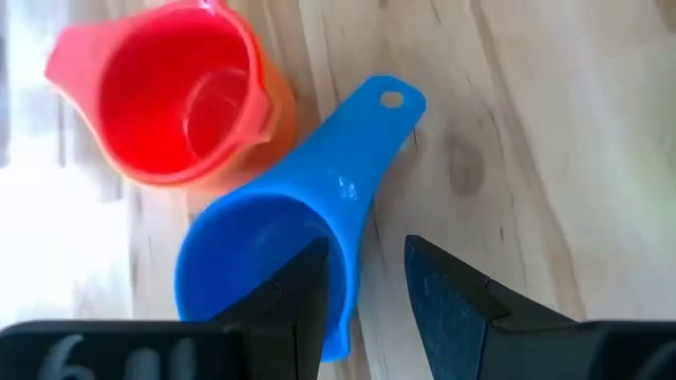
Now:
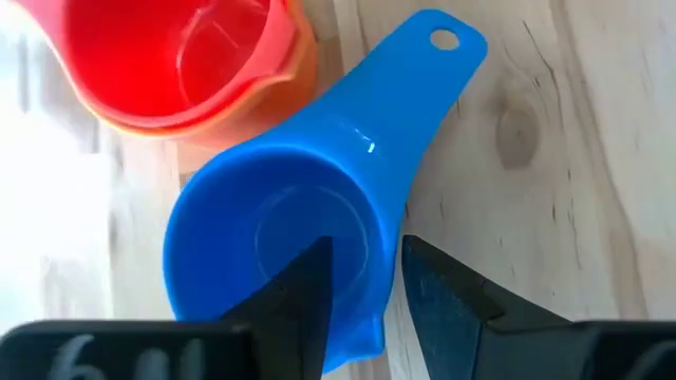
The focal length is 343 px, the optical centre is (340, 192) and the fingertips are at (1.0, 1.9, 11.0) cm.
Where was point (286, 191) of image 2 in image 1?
[271, 226]
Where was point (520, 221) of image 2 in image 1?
[473, 239]
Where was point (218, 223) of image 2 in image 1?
[218, 254]
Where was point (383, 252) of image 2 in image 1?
[346, 272]
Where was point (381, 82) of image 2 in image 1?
[342, 136]
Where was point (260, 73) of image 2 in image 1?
[245, 135]
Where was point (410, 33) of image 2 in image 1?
[365, 95]
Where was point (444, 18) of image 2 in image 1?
[392, 82]
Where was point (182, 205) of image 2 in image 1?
[189, 241]
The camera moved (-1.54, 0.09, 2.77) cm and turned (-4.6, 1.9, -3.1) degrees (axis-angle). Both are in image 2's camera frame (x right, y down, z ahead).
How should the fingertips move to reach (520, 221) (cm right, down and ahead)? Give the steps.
In image 1: (473, 239)
Lens distortion: small
Corrected for the turn = (473, 239) rotated by (4.6, -1.9, 3.1) degrees = (457, 217)
Shift in x = 457 − 520 = -63 px
Pixels from centre = 457 − 340 = 117 px
Depth = (focal length × move right − pixels from centre × move ahead) ÷ shift = (343 × (-1.54) − 117 × 2.77) ÷ (-63) = (-528.22 − 324.09) ÷ (-63) = -852.31 ÷ (-63) = 13.5 cm
Right of the camera = (x − centre x) × depth ÷ focal length = (520 − 340) × 13.5 ÷ 343 = 7.1 cm
Down from the camera = (y − centre y) × depth ÷ focal length = (221 − 192) × 13.5 ÷ 343 = 1.1 cm
Offset = (right, down, depth) − fingertips = (7.1, 1.1, 13.5) − (1.0, 1.9, 11.0) = (6.1, -0.8, 2.5) cm
Is that point where the fingertips would close? no
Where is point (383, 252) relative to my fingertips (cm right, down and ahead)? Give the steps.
In image 1: (346, 272)
Lens distortion: small
Corrected for the turn = (346, 272) rotated by (4.6, -1.9, 3.1) degrees = (331, 243)
Shift in x = 331 − 383 = -52 px
Pixels from centre = 331 − 340 = -9 px
Depth = (focal length × move right − pixels from centre × move ahead) ÷ shift = (343 × (-1.54) − (-9) × 2.77) ÷ (-52) = (-528.22 − (-24.93)) ÷ (-52) = -503.29 ÷ (-52) = 9.7 cm
Right of the camera = (x − centre x) × depth ÷ focal length = (383 − 340) × 9.7 ÷ 343 = 1.2 cm
Down from the camera = (y − centre y) × depth ÷ focal length = (252 − 192) × 9.7 ÷ 343 = 1.7 cm
Offset = (right, down, depth) − fingertips = (1.2, 1.7, 9.7) − (1.0, 1.9, 11.0) = (0.2, -0.2, -1.3) cm
Is that point where the fingertips would close? yes
